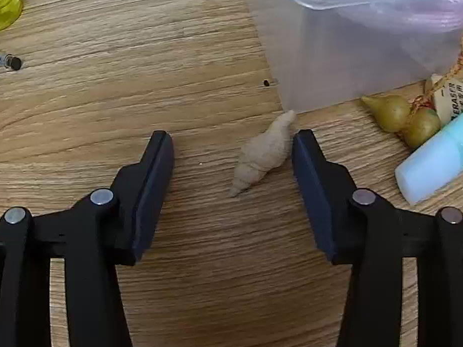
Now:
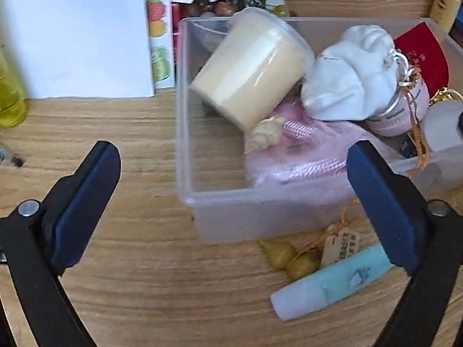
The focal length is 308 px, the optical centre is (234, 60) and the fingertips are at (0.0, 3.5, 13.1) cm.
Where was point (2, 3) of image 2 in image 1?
out of view
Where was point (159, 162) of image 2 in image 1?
[204, 22]
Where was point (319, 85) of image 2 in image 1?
out of view
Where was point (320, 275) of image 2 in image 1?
[452, 131]
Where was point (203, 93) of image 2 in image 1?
out of view
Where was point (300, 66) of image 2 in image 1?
out of view
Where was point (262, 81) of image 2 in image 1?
out of view
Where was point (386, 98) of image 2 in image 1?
out of view
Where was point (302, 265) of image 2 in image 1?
[425, 122]
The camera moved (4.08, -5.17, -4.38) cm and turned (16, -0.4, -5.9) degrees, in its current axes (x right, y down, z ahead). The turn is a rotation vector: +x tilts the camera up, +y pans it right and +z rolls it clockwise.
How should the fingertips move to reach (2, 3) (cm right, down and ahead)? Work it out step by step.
Same point in image 1: out of view, so can't triangulate
Depth ~ 20.4 cm
Right of the camera ~ -19.8 cm
Down from the camera ~ -4.9 cm
From the fingertips = (right, down, depth) - fingertips = (-19.8, -4.9, 20.4) - (0.0, 3.5, 13.1) = (-19.8, -8.4, 7.3) cm
Between the fingers? no
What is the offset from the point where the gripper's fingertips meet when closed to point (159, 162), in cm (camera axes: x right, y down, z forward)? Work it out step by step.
Same point in image 1: (204, 22)
Lens distortion: too large to triangulate
Depth ~ 21.9 cm
Right of the camera ~ -5.7 cm
Down from the camera ~ 7.7 cm
From the fingertips = (right, down, depth) - fingertips = (-5.7, 7.7, 21.9) - (0.0, 3.5, 13.1) = (-5.7, 4.2, 8.8) cm
Between the fingers? no
